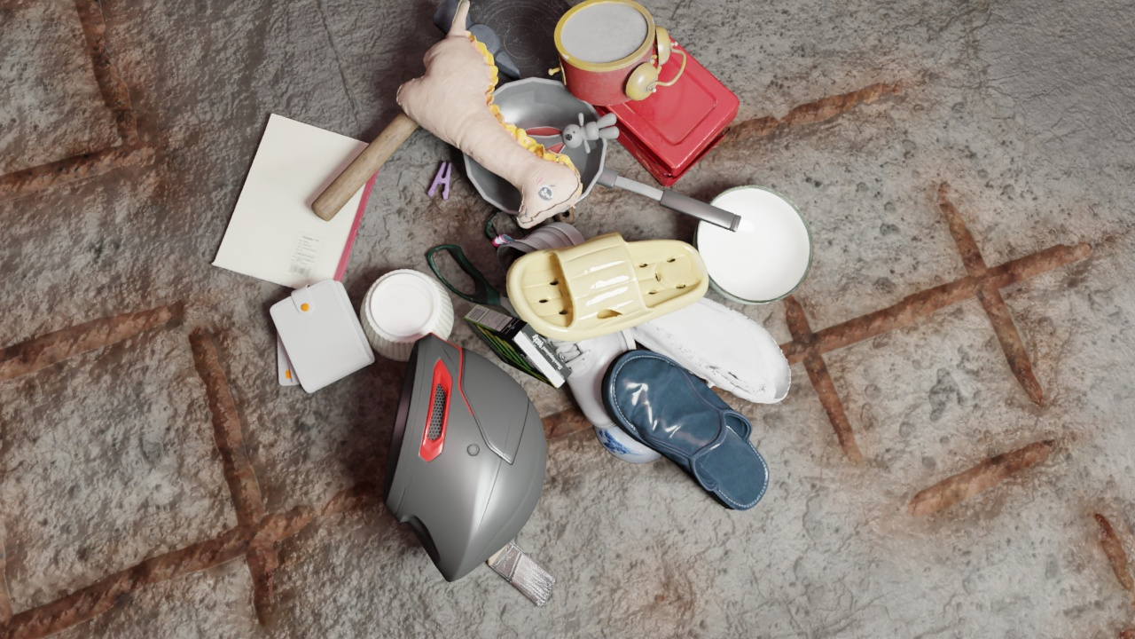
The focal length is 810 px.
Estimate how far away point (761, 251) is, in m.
1.008
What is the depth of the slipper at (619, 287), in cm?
91.4
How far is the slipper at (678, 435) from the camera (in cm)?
94.4
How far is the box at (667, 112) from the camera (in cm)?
105.3
